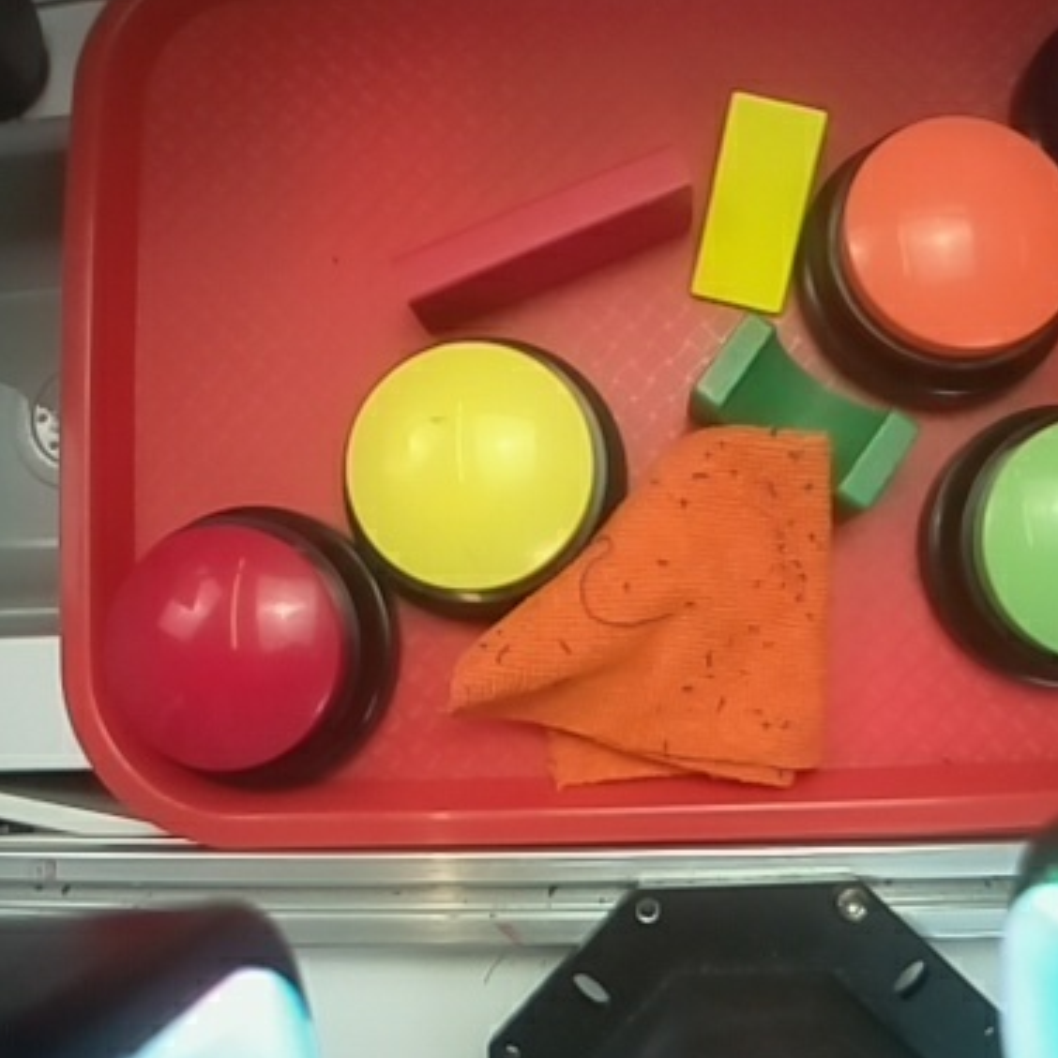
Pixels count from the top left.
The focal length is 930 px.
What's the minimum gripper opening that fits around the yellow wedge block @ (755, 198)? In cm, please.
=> 2.9 cm
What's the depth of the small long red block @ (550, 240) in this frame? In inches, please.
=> 10.4 in
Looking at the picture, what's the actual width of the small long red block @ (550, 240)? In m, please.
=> 0.025 m
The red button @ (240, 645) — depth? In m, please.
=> 0.255 m
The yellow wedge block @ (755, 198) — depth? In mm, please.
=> 280 mm
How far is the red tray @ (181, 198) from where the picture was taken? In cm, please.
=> 29.0 cm
